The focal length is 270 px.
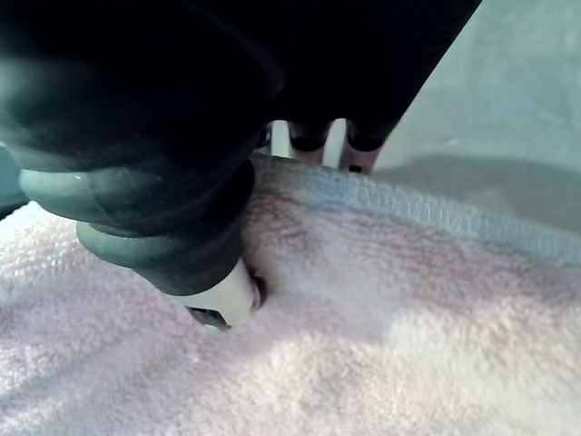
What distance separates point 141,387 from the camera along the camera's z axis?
0.107 m

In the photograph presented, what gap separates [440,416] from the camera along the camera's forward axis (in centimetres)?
10.3

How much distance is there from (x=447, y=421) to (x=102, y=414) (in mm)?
133

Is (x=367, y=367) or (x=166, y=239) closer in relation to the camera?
(x=166, y=239)

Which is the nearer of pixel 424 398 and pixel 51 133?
pixel 51 133

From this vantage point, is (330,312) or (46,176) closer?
(46,176)

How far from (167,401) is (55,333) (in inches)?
2.00

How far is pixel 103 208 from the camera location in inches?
2.14

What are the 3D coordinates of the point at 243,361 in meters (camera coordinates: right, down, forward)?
(-0.015, 0.051, 0.107)

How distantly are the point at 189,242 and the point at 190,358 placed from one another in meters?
0.067

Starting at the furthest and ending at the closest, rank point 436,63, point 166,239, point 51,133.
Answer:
point 436,63, point 166,239, point 51,133

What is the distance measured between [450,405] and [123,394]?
124mm

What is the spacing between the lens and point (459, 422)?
0.102 m

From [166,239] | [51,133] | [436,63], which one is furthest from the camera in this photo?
[436,63]

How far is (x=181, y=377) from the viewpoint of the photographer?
10.8 cm

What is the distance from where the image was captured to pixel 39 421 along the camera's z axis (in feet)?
0.338

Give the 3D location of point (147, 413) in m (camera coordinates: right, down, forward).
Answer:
(-0.053, 0.072, 0.107)

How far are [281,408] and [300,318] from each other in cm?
3.7

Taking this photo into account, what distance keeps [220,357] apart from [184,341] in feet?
0.049

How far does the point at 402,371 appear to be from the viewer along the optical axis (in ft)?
0.323

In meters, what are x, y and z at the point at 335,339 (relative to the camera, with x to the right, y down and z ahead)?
(0.019, 0.041, 0.102)

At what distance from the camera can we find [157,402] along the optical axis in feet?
0.353

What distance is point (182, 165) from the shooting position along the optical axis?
0.053 meters
